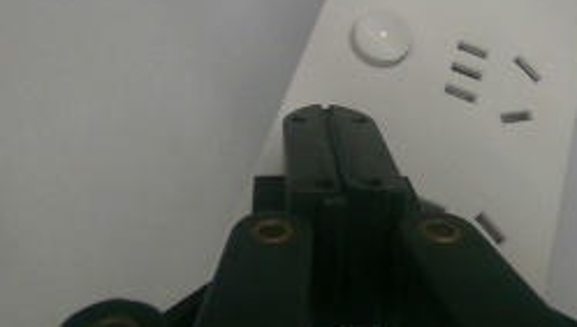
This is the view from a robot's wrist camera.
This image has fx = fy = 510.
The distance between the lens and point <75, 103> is 14 centimeters.
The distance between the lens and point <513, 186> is 12 centimeters.
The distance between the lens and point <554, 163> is 12 centimeters.
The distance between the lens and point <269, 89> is 15 centimeters.
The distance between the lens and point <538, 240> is 11 centimeters.
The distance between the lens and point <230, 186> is 14 centimeters.
